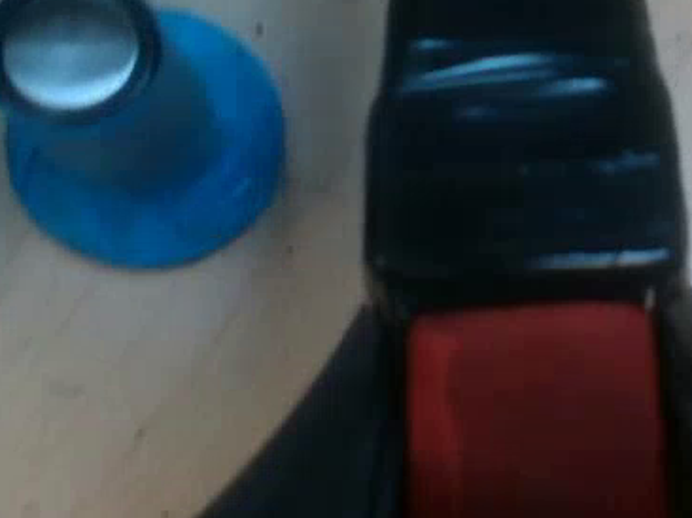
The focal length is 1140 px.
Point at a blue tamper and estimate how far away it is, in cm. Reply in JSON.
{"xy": [123, 125], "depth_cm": 16.7}
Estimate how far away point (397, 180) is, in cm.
9.4
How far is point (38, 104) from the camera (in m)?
0.161
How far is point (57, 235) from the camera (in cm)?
21.3
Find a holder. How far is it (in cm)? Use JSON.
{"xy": [154, 150], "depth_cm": 18.5}
